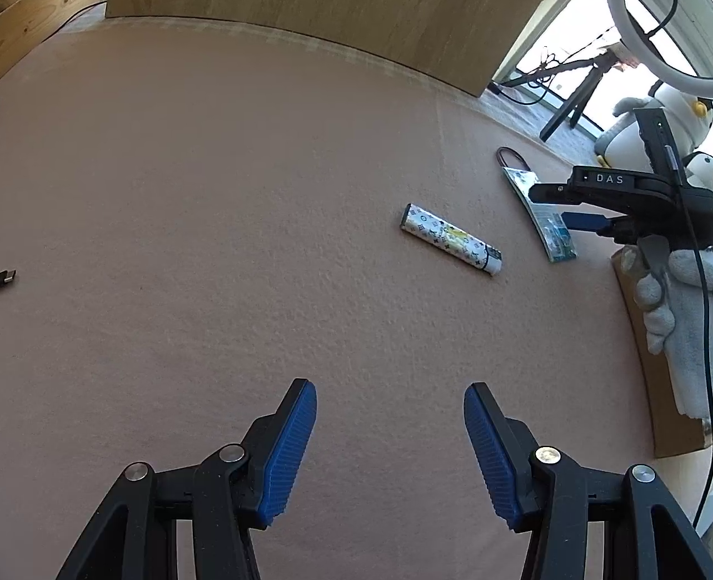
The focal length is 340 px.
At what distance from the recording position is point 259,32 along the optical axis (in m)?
0.309

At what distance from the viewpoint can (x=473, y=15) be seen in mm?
299

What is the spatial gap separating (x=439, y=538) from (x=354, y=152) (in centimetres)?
27.1

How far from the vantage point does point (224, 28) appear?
29.6 centimetres

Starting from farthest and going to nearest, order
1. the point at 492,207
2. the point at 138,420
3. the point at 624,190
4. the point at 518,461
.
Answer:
the point at 492,207, the point at 624,190, the point at 138,420, the point at 518,461

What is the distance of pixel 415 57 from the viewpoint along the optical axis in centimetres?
35.4

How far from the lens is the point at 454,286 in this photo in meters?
0.228

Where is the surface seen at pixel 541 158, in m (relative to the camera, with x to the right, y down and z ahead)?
(0.235, -0.173, 0.373)

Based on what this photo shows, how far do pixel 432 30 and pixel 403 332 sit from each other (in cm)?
36.9

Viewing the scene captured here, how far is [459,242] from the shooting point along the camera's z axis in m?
0.233

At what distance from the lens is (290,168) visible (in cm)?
22.7

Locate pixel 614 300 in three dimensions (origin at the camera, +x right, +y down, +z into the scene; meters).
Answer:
(0.283, 0.010, 0.299)

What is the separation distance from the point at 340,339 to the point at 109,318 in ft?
0.425

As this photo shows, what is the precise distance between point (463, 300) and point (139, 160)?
0.247 meters

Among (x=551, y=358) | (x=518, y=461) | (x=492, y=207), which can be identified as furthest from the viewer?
(x=492, y=207)

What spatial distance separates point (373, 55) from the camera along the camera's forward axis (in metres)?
0.355

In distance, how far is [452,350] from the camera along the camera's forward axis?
8.06 inches

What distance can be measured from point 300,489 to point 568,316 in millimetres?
253

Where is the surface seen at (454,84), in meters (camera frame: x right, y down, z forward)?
(0.123, -0.273, 0.381)

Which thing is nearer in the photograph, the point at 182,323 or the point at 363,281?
the point at 182,323

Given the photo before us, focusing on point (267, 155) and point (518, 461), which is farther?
point (267, 155)

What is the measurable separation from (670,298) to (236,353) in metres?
0.293

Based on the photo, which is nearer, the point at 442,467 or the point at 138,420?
the point at 138,420
